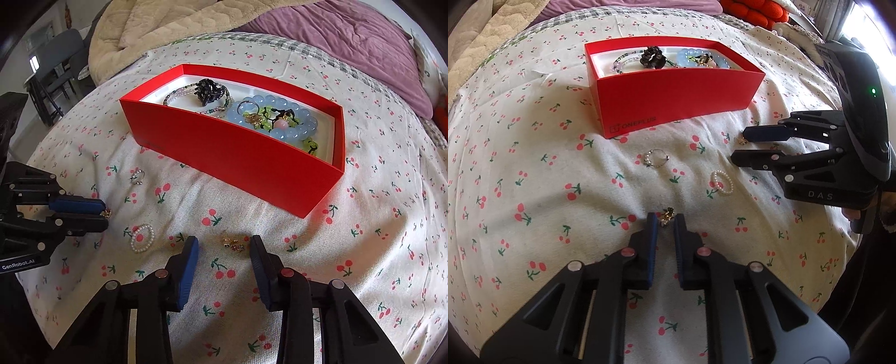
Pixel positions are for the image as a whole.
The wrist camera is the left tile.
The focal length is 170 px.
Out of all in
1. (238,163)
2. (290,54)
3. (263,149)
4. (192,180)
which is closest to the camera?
(263,149)

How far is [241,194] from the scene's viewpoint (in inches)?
5.12

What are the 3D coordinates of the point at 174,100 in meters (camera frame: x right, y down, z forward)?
(-0.047, -0.091, 0.140)

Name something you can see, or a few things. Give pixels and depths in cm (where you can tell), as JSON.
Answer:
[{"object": "cherry-print sheet", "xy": [377, 196]}, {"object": "gold multicoloured earring", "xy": [233, 242], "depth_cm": 11.5}, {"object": "purple quilt", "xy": [350, 36]}, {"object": "beige blanket", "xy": [174, 24]}, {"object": "red box", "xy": [238, 157], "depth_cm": 10.6}]

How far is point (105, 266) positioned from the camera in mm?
100

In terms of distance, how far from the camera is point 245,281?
3.97 inches

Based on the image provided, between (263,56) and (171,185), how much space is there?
1.062 feet

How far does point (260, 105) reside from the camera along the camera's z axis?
0.421ft

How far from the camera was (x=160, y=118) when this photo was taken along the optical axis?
0.365 feet

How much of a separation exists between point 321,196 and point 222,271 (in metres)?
0.08

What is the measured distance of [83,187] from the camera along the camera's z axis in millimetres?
135

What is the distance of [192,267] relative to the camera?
0.09m

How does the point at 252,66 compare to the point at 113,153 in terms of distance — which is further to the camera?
the point at 252,66

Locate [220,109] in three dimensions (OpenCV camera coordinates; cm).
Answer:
(-0.4, -7.0, 12.8)

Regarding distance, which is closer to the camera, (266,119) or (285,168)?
(285,168)

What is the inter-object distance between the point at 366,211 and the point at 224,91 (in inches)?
6.51

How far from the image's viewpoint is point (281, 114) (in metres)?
0.12

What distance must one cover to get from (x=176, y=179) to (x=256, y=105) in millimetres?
91
